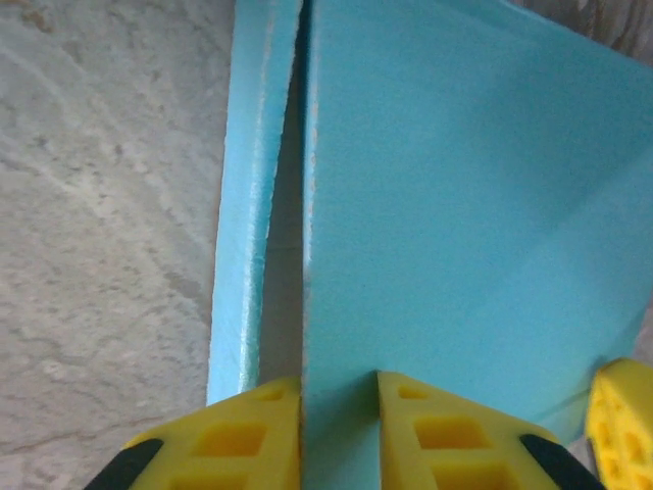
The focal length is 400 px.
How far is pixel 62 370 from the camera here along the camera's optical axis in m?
0.101

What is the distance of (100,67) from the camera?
0.264 ft

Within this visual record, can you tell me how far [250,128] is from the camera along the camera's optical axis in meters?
0.078

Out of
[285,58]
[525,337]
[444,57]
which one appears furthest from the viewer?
[525,337]

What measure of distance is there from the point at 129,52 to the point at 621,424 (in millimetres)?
202

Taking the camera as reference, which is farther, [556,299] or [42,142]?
[556,299]

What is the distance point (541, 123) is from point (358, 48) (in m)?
0.064

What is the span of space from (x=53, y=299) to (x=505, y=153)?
0.121 meters

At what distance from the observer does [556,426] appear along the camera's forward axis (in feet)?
0.546

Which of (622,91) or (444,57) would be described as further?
(622,91)

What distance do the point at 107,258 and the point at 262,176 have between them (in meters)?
0.048

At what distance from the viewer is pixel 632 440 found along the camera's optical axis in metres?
0.149

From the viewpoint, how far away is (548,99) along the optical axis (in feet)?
0.368

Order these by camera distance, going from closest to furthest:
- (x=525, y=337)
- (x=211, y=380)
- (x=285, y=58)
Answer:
(x=285, y=58), (x=211, y=380), (x=525, y=337)

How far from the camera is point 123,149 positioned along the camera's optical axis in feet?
0.291

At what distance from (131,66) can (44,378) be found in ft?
0.258

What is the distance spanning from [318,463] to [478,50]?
0.338 ft

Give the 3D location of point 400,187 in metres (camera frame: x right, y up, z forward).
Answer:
(0.016, 0.014, 0.095)

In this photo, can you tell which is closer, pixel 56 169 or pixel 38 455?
pixel 56 169

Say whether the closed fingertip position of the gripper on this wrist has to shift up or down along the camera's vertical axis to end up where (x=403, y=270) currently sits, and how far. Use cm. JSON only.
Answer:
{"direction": "up", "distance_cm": 2.9}

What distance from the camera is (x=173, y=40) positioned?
0.085 metres

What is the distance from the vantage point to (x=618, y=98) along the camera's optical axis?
0.415 ft

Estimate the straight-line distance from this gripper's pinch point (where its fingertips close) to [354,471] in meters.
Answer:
0.018

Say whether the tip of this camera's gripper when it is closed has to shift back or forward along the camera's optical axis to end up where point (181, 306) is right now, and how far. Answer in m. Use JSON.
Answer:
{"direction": "forward", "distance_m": 0.017}

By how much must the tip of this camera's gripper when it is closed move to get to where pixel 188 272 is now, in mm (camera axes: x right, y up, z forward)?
(-40, 28, 15)

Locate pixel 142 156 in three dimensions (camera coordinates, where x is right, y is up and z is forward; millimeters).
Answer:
(-43, 20, 91)

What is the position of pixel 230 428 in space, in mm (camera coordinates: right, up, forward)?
(-18, -33, 71)
